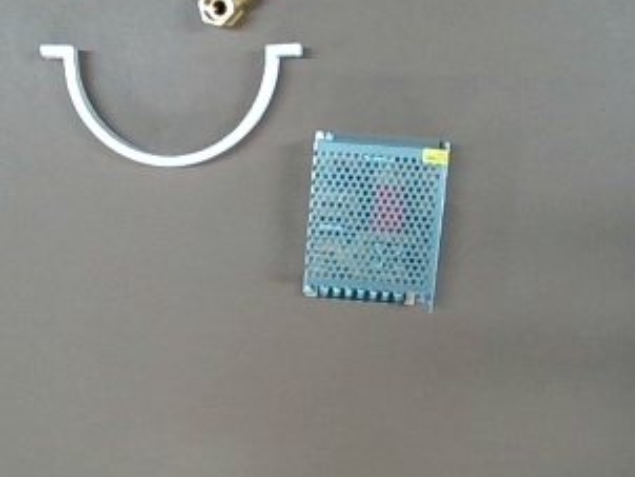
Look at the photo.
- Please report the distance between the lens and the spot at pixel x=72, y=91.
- That's 0.615 m.
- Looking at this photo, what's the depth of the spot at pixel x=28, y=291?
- It's about 0.660 m away.
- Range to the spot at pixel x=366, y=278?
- 0.629 m or so.
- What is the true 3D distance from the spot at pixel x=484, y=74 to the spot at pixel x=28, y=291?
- 0.403 m
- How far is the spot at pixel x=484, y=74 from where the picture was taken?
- 0.629 m, roughly.
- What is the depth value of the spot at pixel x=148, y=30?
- That's 0.627 m.
